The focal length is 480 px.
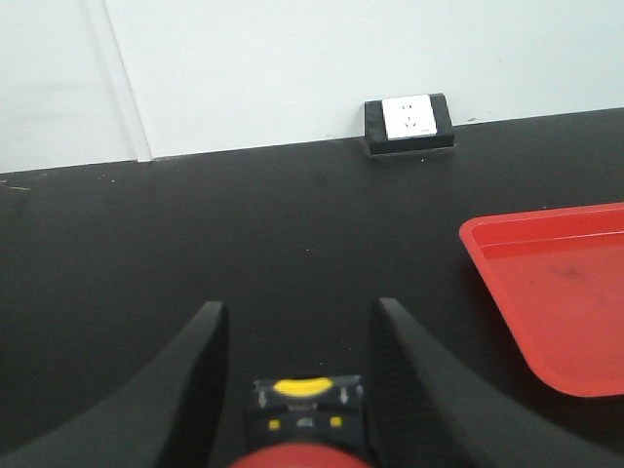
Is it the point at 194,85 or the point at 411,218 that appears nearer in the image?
the point at 411,218

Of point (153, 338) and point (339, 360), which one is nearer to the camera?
point (339, 360)

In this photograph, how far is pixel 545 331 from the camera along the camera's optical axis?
1.561 ft

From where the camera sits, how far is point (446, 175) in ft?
2.509

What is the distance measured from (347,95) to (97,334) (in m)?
0.584

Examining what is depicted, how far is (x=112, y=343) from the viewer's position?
0.532 metres

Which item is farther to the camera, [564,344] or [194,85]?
[194,85]

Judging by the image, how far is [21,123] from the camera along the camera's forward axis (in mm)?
908

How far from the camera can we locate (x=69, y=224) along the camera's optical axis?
76.2 cm

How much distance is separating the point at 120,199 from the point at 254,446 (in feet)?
2.583

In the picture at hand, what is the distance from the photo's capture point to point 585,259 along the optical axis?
0.557 metres

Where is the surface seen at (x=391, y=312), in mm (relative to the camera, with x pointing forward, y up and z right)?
(110, -23, 20)

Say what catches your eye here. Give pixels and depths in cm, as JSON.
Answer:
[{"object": "red-capped switch", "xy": [303, 419], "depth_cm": 9.5}]

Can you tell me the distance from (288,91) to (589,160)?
1.668 feet

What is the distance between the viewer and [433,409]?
0.244 feet

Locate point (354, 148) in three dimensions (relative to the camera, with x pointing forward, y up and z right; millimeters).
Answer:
(886, 119, 96)

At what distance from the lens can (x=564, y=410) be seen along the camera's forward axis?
1.331 ft
